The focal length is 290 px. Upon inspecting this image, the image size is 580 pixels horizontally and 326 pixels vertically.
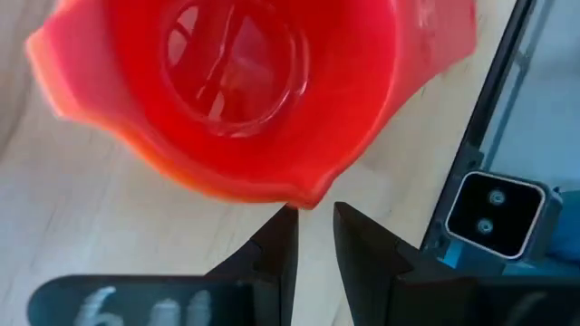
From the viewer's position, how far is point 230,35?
0.110 m

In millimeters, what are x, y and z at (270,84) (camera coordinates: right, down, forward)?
(-9, -33, 118)

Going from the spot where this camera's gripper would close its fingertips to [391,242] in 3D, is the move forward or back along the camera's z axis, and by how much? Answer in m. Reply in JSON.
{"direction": "back", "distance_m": 0.036}

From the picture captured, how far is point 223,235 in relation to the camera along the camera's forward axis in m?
0.134

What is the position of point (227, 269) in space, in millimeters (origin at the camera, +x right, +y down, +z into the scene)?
(-13, 21, 60)

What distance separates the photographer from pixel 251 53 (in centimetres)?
11.4

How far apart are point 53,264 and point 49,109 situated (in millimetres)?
56

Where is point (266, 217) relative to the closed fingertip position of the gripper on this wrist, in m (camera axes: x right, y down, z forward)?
(-0.022, 0.006, 0.032)

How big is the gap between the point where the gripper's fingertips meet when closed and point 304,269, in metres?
0.060

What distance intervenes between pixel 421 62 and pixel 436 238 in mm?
146

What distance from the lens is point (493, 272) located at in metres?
0.169

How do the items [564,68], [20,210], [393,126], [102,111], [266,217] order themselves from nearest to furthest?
[102,111] < [20,210] < [266,217] < [393,126] < [564,68]

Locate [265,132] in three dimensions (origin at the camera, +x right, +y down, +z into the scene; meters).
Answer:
(-0.010, -0.013, 0.115)

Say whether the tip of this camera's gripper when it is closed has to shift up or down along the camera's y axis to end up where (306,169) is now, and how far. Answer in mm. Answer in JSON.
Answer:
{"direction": "up", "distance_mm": 18}

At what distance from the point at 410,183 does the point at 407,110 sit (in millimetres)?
45

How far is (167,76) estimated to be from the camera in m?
0.101

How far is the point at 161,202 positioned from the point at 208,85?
5.1 centimetres

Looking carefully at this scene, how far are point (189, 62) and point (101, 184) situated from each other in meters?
0.056

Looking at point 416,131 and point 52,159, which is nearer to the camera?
point 52,159

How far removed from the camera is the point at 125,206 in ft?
0.372

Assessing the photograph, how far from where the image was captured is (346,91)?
0.316 ft

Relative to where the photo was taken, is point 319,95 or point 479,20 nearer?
point 319,95

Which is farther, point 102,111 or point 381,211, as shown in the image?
point 381,211

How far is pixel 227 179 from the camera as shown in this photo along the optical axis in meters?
0.073

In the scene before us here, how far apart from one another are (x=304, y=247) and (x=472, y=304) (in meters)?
0.122

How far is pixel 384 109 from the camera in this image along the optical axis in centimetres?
8.5

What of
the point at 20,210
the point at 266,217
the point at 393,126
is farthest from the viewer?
the point at 393,126
